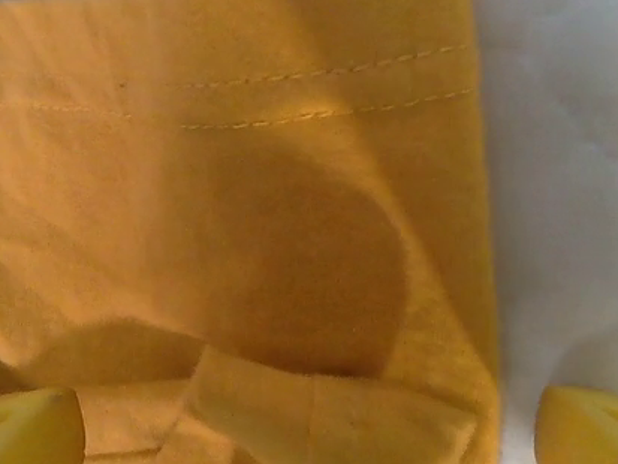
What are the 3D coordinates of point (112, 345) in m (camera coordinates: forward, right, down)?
(0.113, -0.037, 0.021)

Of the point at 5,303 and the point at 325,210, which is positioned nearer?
the point at 325,210

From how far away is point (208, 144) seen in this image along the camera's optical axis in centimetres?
9.9

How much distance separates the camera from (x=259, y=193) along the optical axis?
0.098 metres

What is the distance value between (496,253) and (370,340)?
0.95 inches

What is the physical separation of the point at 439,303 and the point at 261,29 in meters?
0.051

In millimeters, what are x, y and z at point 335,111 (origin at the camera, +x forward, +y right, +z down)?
(91, 4, -19)

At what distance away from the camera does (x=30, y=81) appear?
0.111 meters

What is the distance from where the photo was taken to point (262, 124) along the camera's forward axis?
3.74 inches

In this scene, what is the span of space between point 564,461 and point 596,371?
15 millimetres

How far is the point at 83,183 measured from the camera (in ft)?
0.365

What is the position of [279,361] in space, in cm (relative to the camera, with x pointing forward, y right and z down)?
(10.1, -0.5, 2.2)

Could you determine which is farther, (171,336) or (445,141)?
(171,336)

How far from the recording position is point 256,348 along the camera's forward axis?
0.102 metres

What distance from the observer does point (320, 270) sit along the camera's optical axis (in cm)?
9.6

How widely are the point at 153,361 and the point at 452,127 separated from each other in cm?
6.8

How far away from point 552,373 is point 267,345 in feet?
0.151

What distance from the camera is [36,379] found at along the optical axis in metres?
0.119

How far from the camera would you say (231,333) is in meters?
0.104

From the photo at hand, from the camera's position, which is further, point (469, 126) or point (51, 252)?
point (51, 252)
